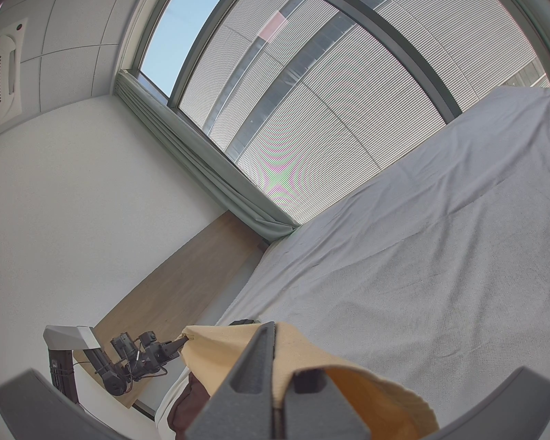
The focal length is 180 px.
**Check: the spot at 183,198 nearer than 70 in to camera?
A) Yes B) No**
A

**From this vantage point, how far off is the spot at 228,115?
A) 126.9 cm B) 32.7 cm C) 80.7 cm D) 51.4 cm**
A

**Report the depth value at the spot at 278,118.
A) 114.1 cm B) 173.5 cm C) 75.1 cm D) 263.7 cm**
A

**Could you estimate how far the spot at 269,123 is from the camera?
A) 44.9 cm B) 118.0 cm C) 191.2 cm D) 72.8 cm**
B

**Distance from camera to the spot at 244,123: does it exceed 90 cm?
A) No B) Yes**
B

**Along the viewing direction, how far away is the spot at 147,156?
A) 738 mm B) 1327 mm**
B

